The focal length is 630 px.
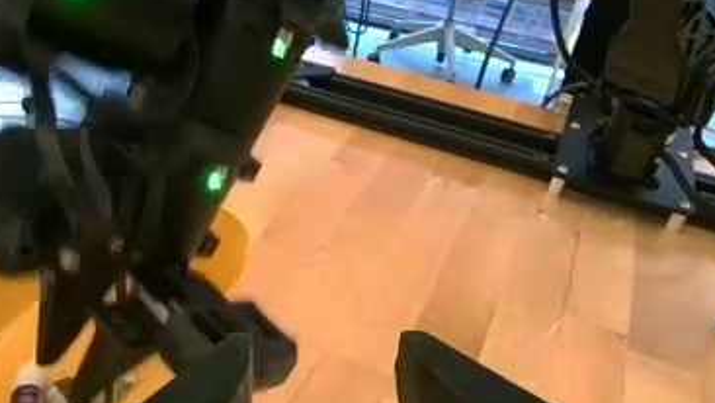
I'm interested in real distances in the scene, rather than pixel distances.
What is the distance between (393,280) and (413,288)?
16 millimetres

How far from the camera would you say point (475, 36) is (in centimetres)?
313.7

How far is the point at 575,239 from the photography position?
1.879 ft

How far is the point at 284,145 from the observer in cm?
62.9

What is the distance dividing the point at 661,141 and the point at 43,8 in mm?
554

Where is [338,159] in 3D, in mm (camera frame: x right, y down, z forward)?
(-20, -40, 623)

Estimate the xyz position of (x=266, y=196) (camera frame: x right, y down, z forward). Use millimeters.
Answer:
(-81, -4, 552)

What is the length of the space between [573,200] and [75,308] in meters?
0.487

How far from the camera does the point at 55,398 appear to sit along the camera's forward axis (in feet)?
1.079

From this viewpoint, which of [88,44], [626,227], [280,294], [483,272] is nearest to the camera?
[88,44]

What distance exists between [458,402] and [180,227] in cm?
18.9

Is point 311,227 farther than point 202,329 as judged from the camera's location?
Yes

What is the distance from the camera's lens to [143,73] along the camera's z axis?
222mm

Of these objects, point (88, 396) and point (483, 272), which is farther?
point (483, 272)

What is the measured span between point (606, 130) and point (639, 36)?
0.352 feet

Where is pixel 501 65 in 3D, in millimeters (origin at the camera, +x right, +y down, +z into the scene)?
(663, -635, 3164)

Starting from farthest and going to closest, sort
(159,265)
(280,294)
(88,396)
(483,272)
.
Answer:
(483,272)
(280,294)
(88,396)
(159,265)

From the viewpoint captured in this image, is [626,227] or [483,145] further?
[483,145]

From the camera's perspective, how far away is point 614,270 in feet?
1.781

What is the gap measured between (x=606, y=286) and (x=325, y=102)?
0.335 meters

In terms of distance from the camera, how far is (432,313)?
1.514ft

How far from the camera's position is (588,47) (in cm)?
91.8

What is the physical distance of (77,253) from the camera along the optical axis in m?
0.222
